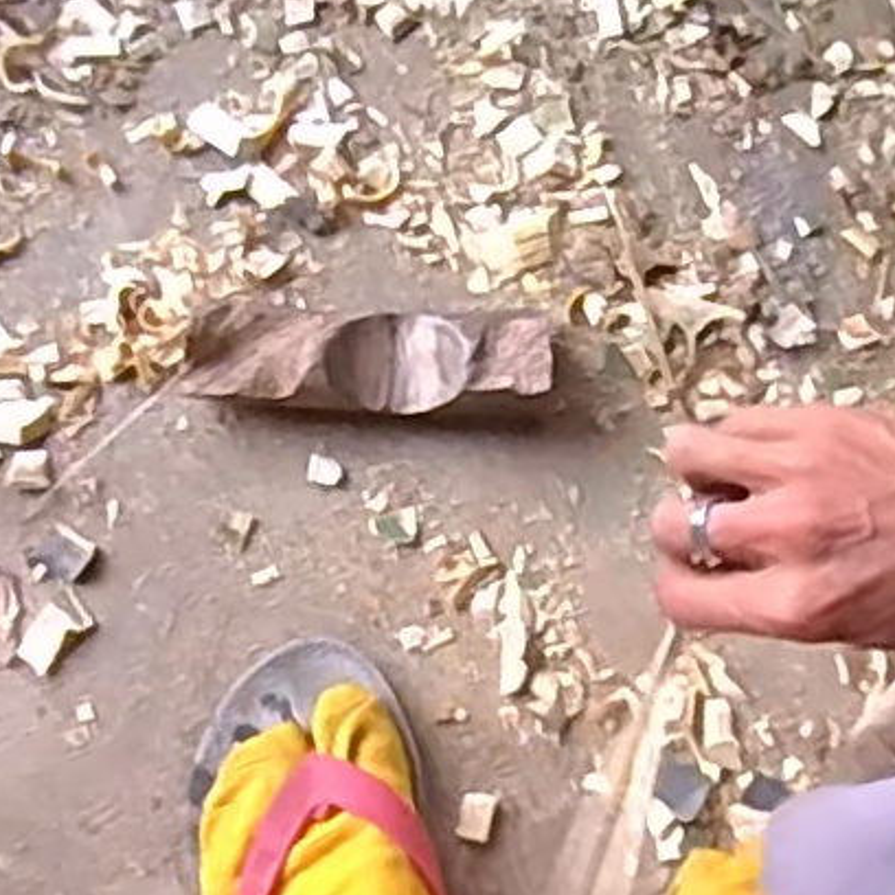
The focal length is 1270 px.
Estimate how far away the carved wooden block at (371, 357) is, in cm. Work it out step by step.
Edge pixels: (193, 367), (556, 367)
True size ≈ 16.6 cm
Apparent size = 556 - 193 = 363 px
Distance = focal length × true size / apparent size = 1270 × 16.6 / 363 = 58.1 cm
